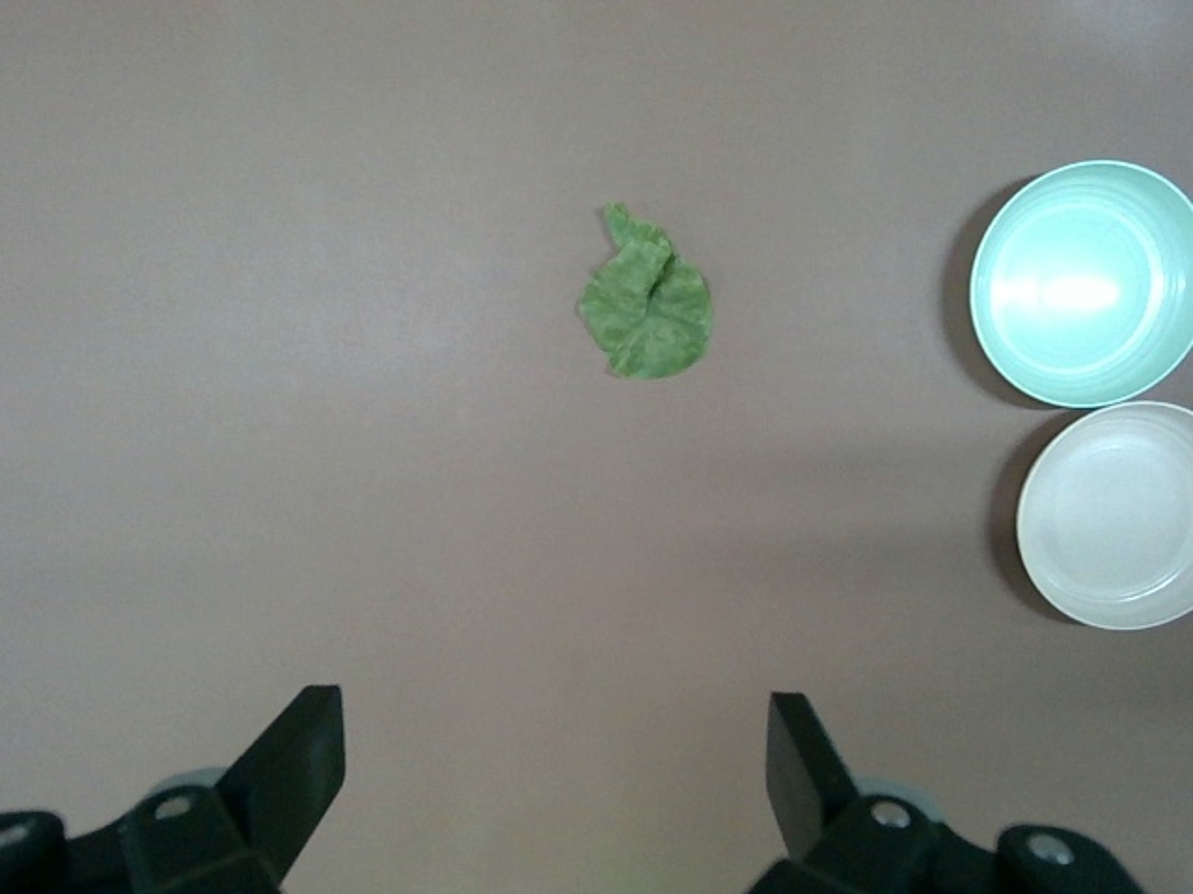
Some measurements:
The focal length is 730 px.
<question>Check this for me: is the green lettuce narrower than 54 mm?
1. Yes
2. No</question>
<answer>2</answer>
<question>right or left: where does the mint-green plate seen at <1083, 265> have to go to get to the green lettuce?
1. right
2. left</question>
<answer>2</answer>
